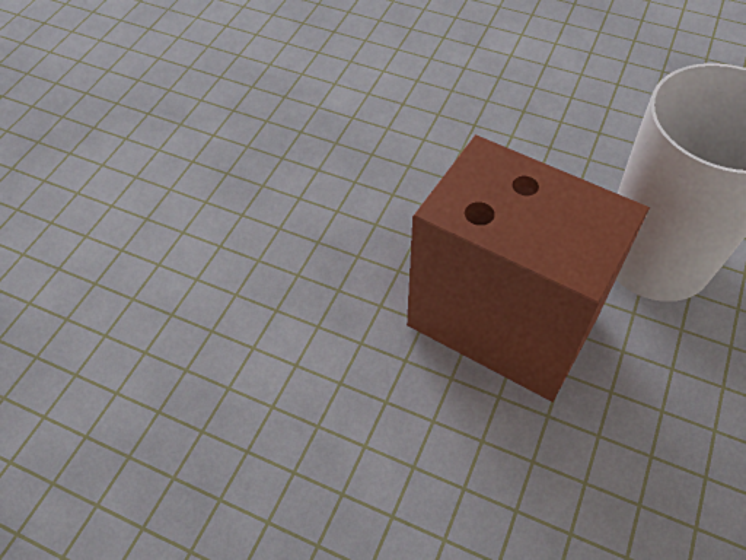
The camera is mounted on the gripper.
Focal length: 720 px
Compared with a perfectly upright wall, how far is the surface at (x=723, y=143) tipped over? Around 2 degrees
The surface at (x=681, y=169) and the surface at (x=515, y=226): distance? Around 62 mm
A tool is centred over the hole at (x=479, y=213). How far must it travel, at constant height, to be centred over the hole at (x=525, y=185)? Around 21 mm
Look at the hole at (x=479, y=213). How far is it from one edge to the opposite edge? Around 10 mm
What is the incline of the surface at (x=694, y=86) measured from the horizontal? Around 89 degrees
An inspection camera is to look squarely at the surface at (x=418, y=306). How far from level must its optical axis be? Around 0 degrees
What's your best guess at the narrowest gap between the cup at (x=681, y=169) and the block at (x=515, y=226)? Around 18 mm
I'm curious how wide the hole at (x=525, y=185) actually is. Around 9 mm
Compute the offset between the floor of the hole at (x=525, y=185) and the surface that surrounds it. Around 5 mm
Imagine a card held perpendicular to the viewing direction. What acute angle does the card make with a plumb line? Around 56 degrees
